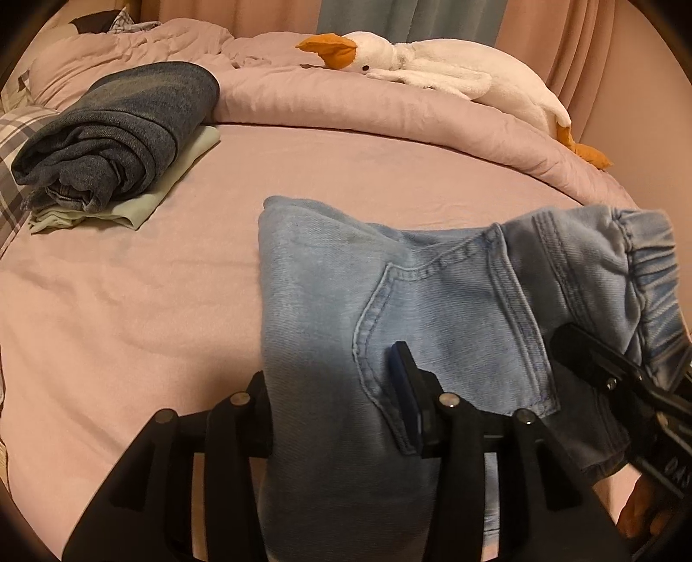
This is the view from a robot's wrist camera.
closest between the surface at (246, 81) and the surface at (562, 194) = the surface at (246, 81)
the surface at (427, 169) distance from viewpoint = 276 millimetres
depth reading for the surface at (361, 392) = 109 millimetres
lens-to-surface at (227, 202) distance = 193 millimetres
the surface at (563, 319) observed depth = 107 millimetres
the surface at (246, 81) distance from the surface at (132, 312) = 311 millimetres
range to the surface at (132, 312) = 120 millimetres
